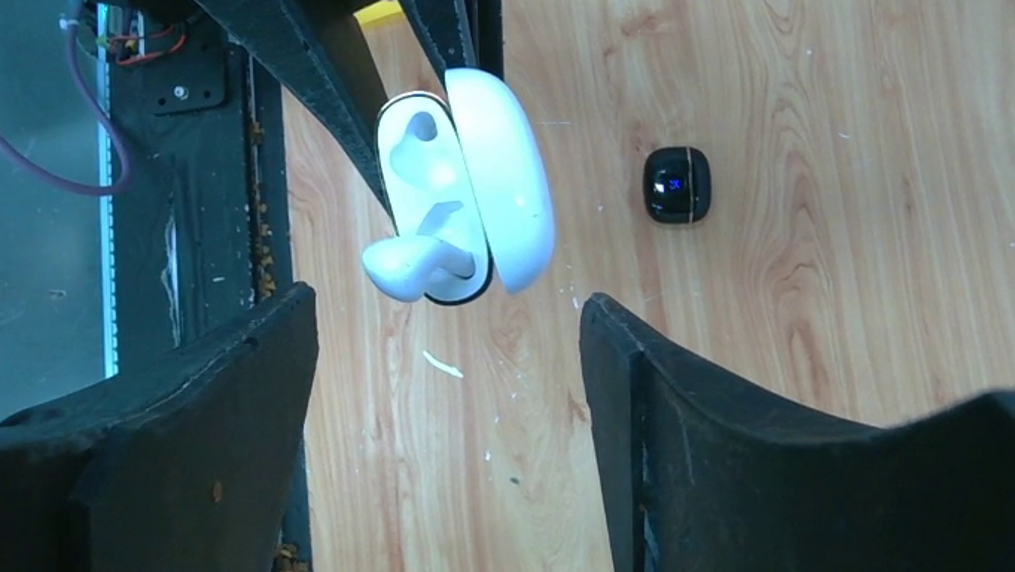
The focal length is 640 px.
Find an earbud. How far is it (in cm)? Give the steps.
Location: (402, 258)
Opposite edges: (406, 235), (429, 287)
Apparent size = √((429 − 406)² + (287 − 235)²) = 57 px
Physical size ≈ 1.2 cm
Distance from the camera = focal length × physical size / apparent size = 640 × 1.2 / 57 = 13.5 cm
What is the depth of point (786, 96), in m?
0.451
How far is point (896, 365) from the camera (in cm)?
42.2
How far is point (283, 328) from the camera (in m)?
0.122
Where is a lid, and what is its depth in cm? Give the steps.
Location: (490, 119)
Opposite edges: (477, 71), (536, 277)
Apparent size = √((536 − 477)² + (277 − 71)²) = 214 px
Physical size ≈ 4.7 cm
Distance from the camera = focal length × physical size / apparent size = 640 × 4.7 / 214 = 14.1 cm
